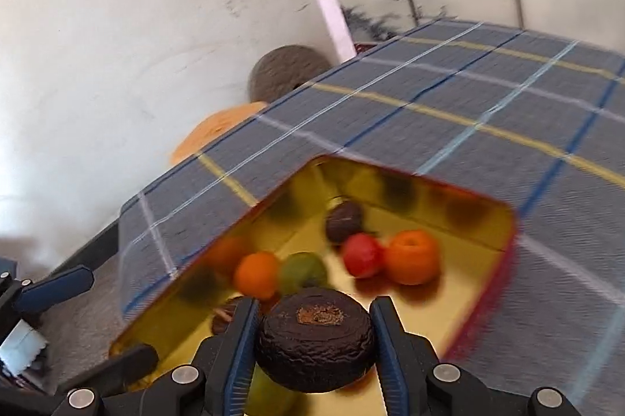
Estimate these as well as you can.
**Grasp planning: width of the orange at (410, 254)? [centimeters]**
The breadth of the orange at (410, 254) is about 3.6 centimeters.

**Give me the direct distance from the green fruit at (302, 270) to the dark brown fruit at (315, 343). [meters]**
As the crow flies, the green fruit at (302, 270) to the dark brown fruit at (315, 343) is 0.134 meters.

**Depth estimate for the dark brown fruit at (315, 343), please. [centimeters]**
Seen from the camera, the dark brown fruit at (315, 343) lies at a depth of 10.0 centimeters.

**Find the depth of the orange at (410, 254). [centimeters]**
In camera coordinates, the orange at (410, 254) has a depth of 21.6 centimeters.

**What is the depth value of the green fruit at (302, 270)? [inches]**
The distance between the lens and the green fruit at (302, 270) is 9.2 inches.

